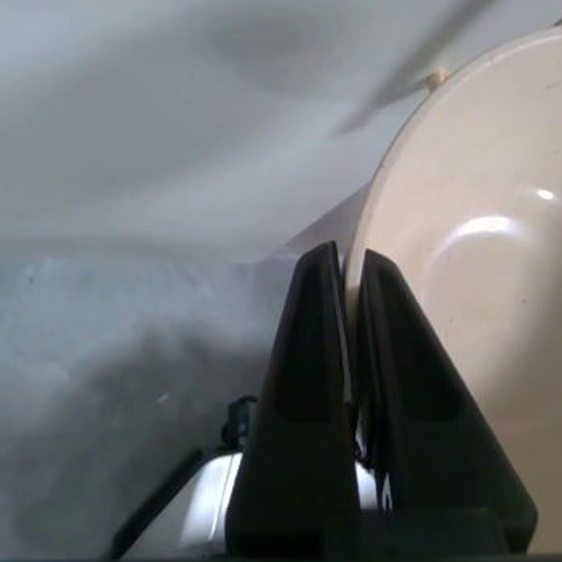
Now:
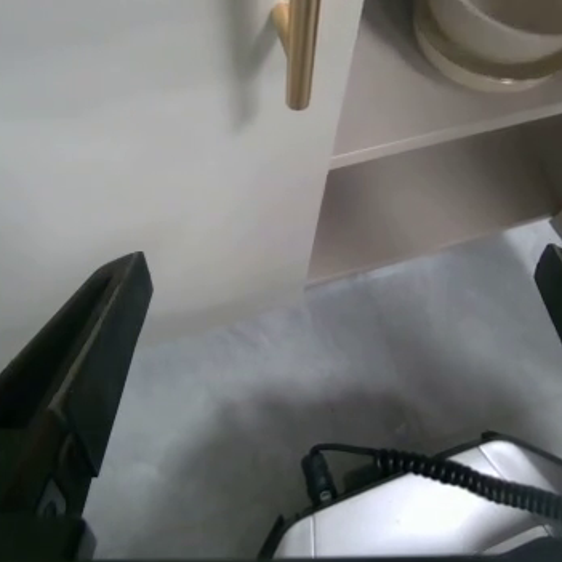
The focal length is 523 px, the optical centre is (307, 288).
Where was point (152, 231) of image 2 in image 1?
[205, 180]
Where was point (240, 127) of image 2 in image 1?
[341, 137]
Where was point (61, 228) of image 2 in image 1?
[142, 156]
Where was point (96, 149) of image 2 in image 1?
[229, 116]
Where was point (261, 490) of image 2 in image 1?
[162, 419]
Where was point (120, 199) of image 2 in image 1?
[207, 152]
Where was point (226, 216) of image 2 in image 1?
[269, 188]
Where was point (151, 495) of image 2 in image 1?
[55, 397]
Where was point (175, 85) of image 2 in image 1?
[327, 98]
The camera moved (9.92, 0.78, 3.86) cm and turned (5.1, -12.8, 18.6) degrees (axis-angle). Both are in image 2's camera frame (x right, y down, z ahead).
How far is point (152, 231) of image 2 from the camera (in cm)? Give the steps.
Same point in image 1: (205, 180)
Lens distortion: small
With the camera's turn undone = (205, 180) rotated by (-5.1, 12.8, -18.6) degrees = (301, 247)
Shift in x = 301 - 152 = 149 px
Pixels from centre = 301 - 307 = -6 px
Depth = (focal length · move right - pixels from centre · move ahead) / shift = (523 · 9.92 - (-6) · 3.86) / 149 = (5188.16 - (-23.16)) / 149 = 5211.32 / 149 = 35.0 cm
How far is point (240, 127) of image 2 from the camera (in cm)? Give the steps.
Same point in image 1: (341, 137)
Lens distortion: small
With the camera's turn undone = (341, 137) rotated by (-5.1, 12.8, -18.6) degrees = (414, 160)
Shift in x = 414 - 240 = 174 px
Pixels from centre = 414 - 307 = 107 px
Depth = (focal length · move right - pixels from centre · move ahead) / shift = (523 · 9.92 - 107 · 3.86) / 174 = (5188.16 - 413.02) / 174 = 4775.14 / 174 = 27.4 cm
